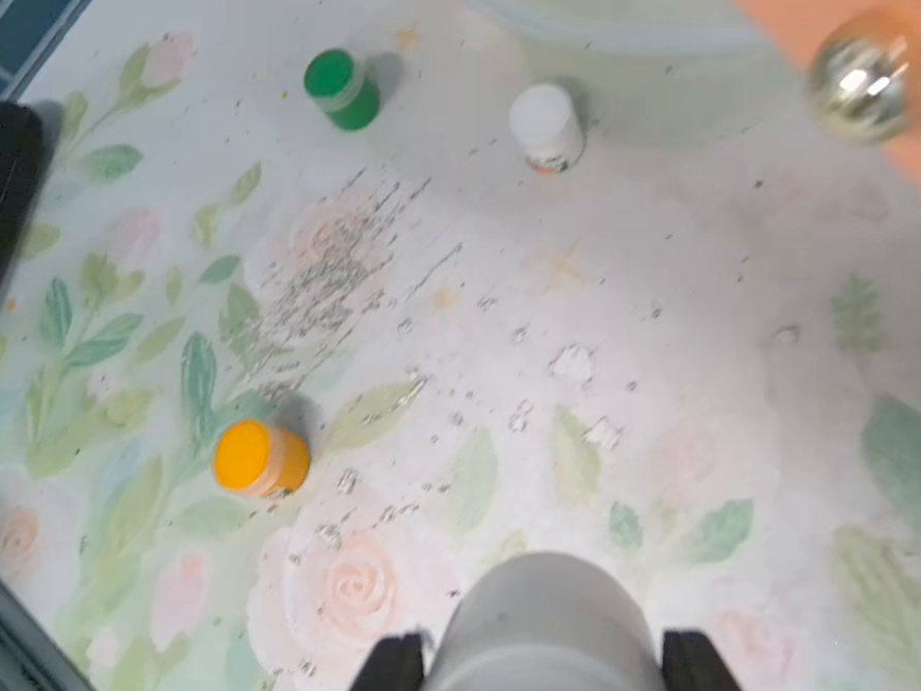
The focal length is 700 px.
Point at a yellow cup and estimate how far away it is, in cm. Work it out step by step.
Position in the image: (260, 454)
Edge pixels: (217, 451), (307, 469)
Span in pixels = √((307 − 217)² + (469 − 451)²) = 92 px
Actual span ≈ 4.3 cm
Distance = focal length × actual span / span in pixels = 700 × 4.3 / 92 = 32.7 cm
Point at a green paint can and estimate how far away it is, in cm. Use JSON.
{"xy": [343, 90], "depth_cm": 40.2}
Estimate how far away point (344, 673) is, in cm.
31.8
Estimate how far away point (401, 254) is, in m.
0.389
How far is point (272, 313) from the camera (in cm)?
39.8
